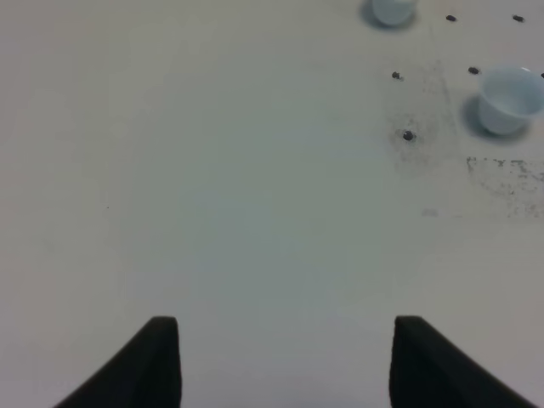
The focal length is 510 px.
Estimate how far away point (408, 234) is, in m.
0.400
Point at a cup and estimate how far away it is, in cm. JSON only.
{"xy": [511, 89], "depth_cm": 44.7}
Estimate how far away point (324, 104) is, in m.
0.471
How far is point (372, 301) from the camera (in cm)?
36.8
